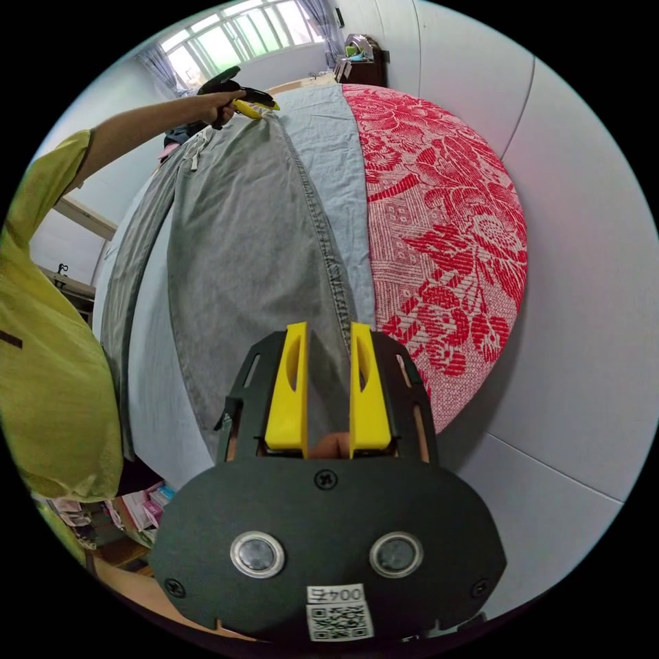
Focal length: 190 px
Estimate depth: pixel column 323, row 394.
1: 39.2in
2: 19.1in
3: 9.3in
3
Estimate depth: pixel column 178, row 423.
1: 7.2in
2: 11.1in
2
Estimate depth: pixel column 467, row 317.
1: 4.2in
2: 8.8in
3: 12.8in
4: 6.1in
2
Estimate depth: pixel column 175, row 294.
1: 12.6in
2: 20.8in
1
